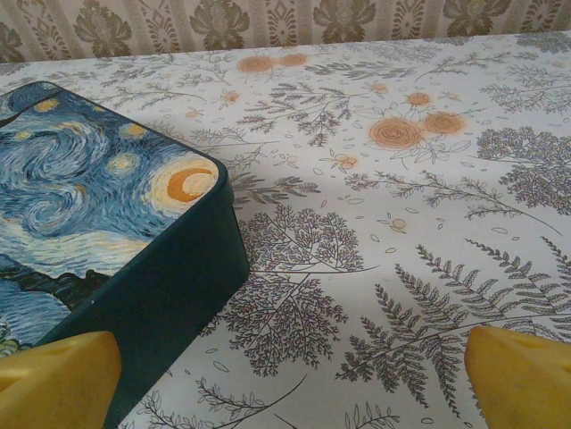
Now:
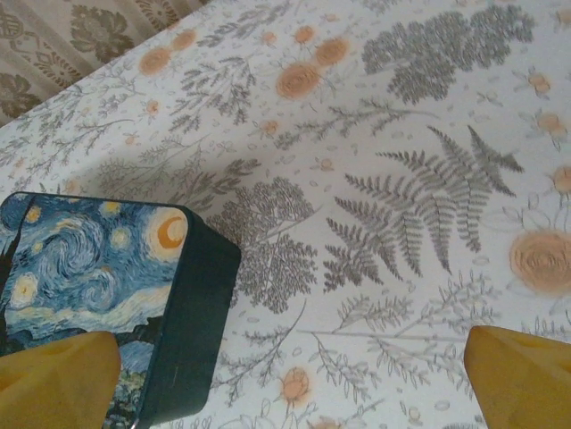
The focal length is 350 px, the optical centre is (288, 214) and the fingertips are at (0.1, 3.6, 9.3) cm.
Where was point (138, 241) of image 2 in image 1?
[142, 176]
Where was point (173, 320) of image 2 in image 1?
[121, 295]
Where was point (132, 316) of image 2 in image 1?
[70, 259]
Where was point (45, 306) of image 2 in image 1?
out of view
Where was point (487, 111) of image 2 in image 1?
out of view
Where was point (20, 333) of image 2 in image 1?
out of view
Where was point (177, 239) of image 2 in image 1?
[192, 194]
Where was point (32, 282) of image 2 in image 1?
out of view
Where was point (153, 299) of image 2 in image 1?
[113, 250]
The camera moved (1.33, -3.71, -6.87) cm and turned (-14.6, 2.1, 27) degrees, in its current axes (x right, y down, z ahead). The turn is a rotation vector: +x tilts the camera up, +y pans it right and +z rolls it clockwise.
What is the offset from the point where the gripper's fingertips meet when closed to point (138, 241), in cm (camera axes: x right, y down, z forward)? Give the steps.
Match in image 1: (142, 176)
Lens distortion: small
Corrected for the turn = (142, 176) rotated by (14.6, -2.1, -27) degrees = (99, 163)
Shift in y = 163 - 241 = -78 px
Pixels from centre = 163 - 214 = -51 px
Depth = (focal length * move down - pixels from centre * move ahead) / shift = (350 * (-3.71) - (-51) * (-6.87)) / (-78) = (-1298.5 - 350.37) / (-78) = -1648.87 / (-78) = 21.1 cm
Right of the camera = (x - centre x) * depth / focal length = (138 - 288) * 21.1 / 350 = -9.0 cm
Down from the camera = (y - centre y) * depth / focal length = (241 - 214) * 21.1 / 350 = 1.6 cm
Offset = (right, down, depth) - fingertips = (-9.0, 1.6, 21.1) - (0.1, 3.6, 9.3) = (-9.1, -2.0, 11.8) cm
Is that point where the fingertips would close? no
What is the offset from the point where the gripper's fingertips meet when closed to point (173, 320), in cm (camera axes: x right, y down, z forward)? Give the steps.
Match in image 1: (121, 295)
Lens distortion: small
Corrected for the turn = (121, 295) rotated by (14.6, -2.1, -27) degrees = (148, 275)
Shift in y = 275 - 320 = -45 px
Pixels from centre = 275 - 214 = 61 px
Depth = (focal length * move down - pixels from centre * move ahead) / shift = (350 * (-3.71) - 61 * (-6.87)) / (-45) = (-1298.5 - (-419.07)) / (-45) = -879.43 / (-45) = 19.5 cm
Right of the camera = (x - centre x) * depth / focal length = (173 - 288) * 19.5 / 350 = -6.4 cm
Down from the camera = (y - centre y) * depth / focal length = (320 - 214) * 19.5 / 350 = 5.9 cm
Offset = (right, down, depth) - fingertips = (-6.4, 5.9, 19.5) - (0.1, 3.6, 9.3) = (-6.5, 2.3, 10.2) cm
Is that point where the fingertips would close? no
